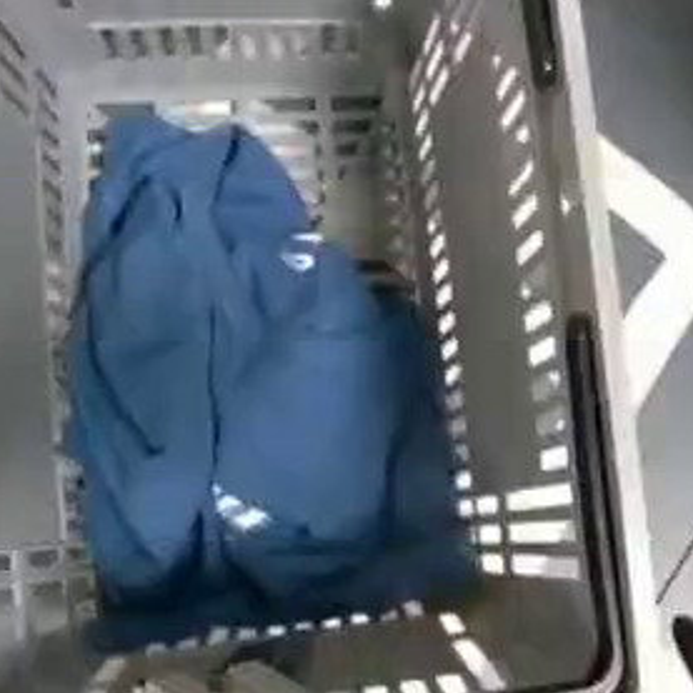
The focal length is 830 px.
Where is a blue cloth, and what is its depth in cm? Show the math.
Position in the image: (253, 379)
Opposite edges: (69, 388), (427, 331)
Span in the image = √((427 − 69)² + (388 − 331)²) = 363 px
Real span ≈ 21.8 cm
Depth = focal length × real span ÷ span in the image = 830 × 21.8 ÷ 363 = 49.8 cm
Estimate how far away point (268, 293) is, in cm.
50.6
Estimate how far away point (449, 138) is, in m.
0.470
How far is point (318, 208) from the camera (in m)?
0.571
